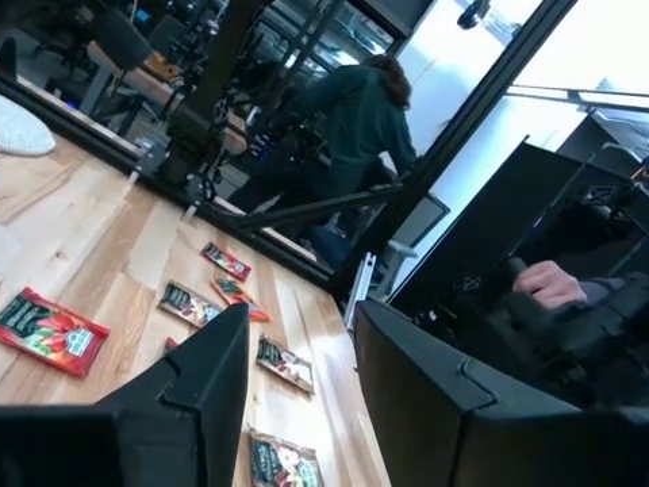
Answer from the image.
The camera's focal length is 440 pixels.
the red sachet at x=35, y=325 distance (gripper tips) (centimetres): 28
